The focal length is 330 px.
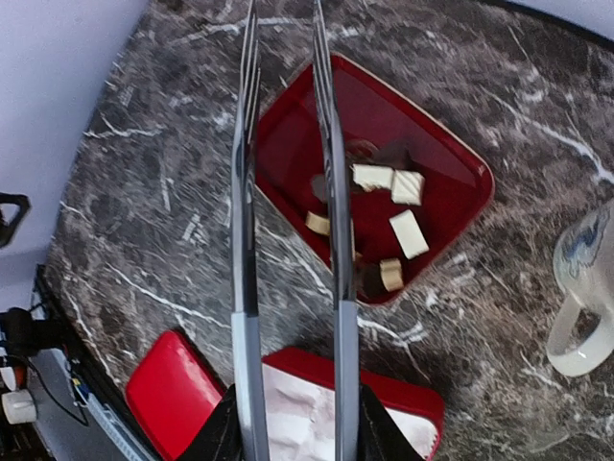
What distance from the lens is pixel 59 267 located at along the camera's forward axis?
57.7 cm

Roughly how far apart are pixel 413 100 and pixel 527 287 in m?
0.209

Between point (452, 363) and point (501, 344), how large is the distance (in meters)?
0.048

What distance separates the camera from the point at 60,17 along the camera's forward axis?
0.452 m

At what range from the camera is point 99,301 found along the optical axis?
492 millimetres

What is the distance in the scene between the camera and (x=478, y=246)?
26.1cm

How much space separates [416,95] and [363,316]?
0.224 metres

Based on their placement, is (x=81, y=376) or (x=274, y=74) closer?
(x=274, y=74)

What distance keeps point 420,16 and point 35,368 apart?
1086mm

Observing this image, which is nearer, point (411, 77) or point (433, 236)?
point (433, 236)

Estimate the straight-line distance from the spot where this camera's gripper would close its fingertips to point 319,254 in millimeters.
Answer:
215

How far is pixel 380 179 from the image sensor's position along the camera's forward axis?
286 millimetres

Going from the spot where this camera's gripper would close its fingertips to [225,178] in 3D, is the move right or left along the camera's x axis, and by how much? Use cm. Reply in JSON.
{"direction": "left", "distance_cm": 8.7}

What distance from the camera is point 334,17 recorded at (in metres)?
0.346

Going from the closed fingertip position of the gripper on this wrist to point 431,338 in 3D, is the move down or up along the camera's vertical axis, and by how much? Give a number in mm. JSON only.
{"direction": "down", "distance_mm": 45}

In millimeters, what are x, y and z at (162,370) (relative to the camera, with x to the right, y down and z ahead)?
(-189, 194, 406)

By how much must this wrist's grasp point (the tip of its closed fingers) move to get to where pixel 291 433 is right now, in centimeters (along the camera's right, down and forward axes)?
(-0.8, 16.9, 22.0)

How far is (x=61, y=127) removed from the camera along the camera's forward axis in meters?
0.563

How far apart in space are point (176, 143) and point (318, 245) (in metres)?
0.268

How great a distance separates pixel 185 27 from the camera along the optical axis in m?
0.471

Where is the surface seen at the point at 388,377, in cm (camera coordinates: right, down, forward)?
(8.4, 13.7, 27.8)

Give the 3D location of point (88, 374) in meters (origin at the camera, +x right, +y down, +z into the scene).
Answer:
(-0.398, 0.272, 0.499)

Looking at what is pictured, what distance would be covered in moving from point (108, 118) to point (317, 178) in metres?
0.476

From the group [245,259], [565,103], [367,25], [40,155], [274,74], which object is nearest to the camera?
[245,259]

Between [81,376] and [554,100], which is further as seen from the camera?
[81,376]

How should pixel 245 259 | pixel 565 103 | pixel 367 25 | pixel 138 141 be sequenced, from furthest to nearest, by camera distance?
pixel 138 141 > pixel 367 25 > pixel 565 103 > pixel 245 259

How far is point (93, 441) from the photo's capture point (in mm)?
488
